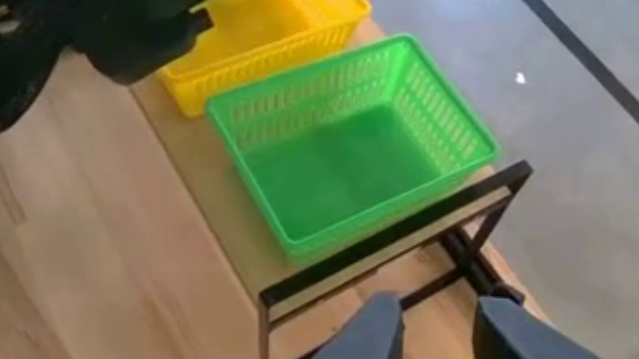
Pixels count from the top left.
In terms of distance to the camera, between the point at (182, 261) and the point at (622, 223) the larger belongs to the point at (622, 223).
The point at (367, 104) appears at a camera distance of 0.46m.
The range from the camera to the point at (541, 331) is 0.08m.
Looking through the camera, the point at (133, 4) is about 0.29m away.
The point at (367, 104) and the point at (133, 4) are 0.21m apart.
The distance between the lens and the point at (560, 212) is 1.65m.
